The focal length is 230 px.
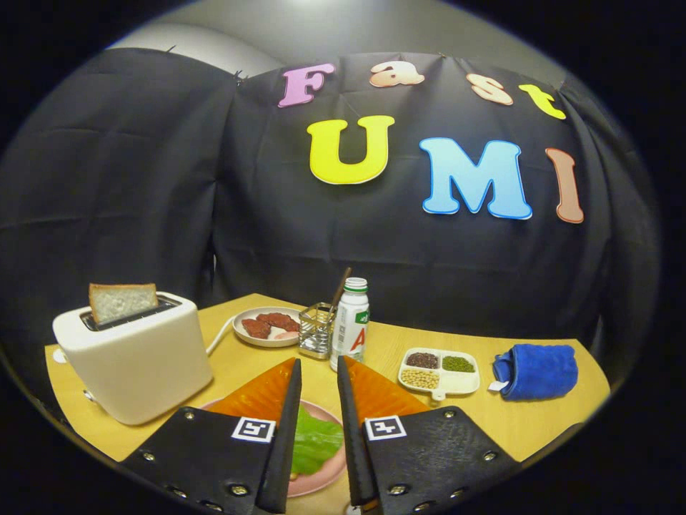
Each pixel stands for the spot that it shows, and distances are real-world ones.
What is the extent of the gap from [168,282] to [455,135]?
3.983 ft

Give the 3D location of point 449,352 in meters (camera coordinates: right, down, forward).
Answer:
(0.230, 0.223, 0.419)

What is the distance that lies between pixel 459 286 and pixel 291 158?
0.745m

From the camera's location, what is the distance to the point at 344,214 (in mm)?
724

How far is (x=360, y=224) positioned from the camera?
2.329ft

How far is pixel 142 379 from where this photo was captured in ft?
0.502

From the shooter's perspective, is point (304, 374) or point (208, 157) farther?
point (208, 157)

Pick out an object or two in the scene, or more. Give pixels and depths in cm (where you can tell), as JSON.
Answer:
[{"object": "white bottle", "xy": [351, 325], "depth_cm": 35.9}, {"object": "desk", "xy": [537, 422]}, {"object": "small wire holder", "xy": [316, 330]}, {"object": "folded blue cloth", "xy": [537, 370]}, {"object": "pink plate", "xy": [326, 478]}, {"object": "white toaster", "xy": [133, 357]}]

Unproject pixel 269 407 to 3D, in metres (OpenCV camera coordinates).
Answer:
(-0.030, 0.074, 0.077)

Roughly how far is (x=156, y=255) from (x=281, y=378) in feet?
2.952

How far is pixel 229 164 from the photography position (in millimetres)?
846

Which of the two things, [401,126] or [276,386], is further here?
[401,126]

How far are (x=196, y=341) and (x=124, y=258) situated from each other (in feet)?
2.185

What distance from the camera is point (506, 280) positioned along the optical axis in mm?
573

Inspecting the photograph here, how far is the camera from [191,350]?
25.0 cm

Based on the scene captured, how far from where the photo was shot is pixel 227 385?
0.293 m

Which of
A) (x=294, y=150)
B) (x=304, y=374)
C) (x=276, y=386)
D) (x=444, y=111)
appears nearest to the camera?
(x=276, y=386)

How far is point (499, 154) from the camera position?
1.771 ft
